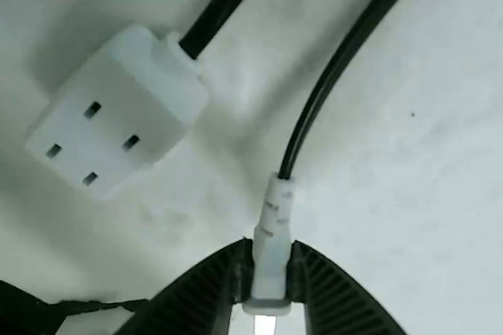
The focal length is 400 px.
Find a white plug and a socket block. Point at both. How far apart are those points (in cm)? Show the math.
White plug: at (275, 214), depth ≈ 11.6 cm
Socket block: at (117, 106), depth ≈ 10.2 cm
Difference across the image ≈ 4.8 cm
Depth difference = 11.6 − 10.2 = 1.4 cm
Straight-line distance = √(difference across the image² + depth difference²) = √(4.8² + 1.4²) = 5.0 cm
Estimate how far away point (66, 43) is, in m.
0.11
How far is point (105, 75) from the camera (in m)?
0.10
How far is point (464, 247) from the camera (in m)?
0.13
